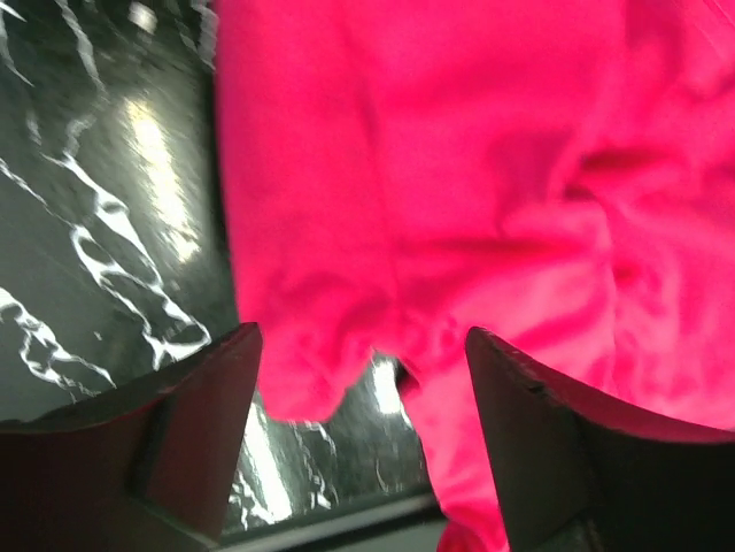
What's the along-axis gap between the gripper tips and the pink cloth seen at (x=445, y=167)?
Answer: 0.067 meters.
Tell me if the tool tip is pointed at the pink cloth with no more than 0.05 meters of miss.
Answer: Yes.
